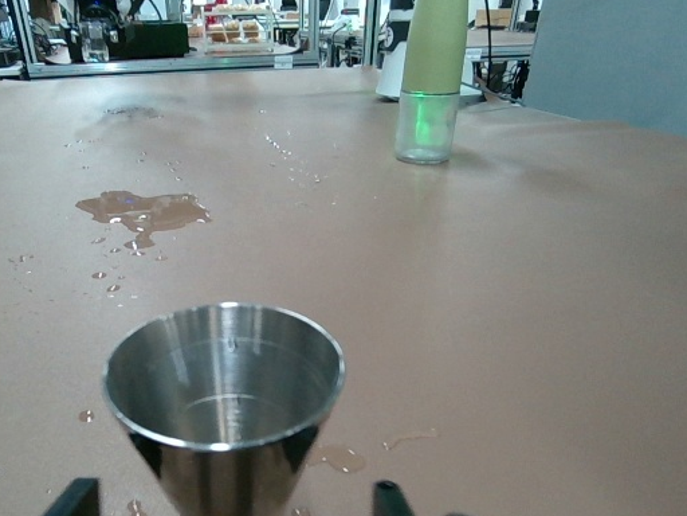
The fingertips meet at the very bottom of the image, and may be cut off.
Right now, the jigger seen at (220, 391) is 59 mm from the gripper tips.
